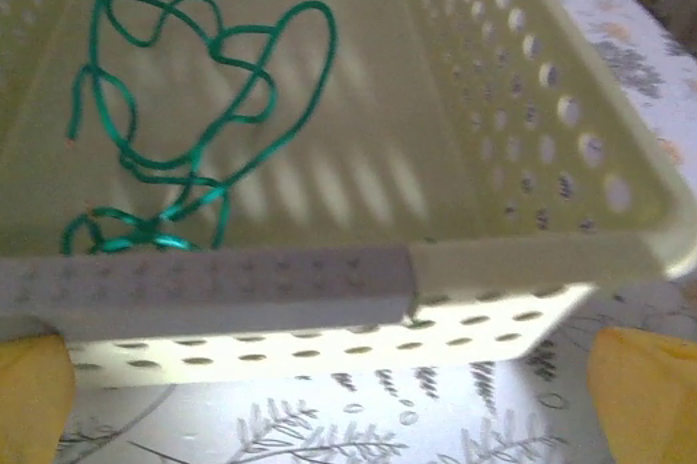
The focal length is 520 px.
Align with the walled pale plastic basket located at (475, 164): left or right?
Answer:
Right
Along the direction of approach, how far does the walled pale plastic basket lie ahead of the tips? In inches, please. No need to be exact.
Answer:
Roughly 4in
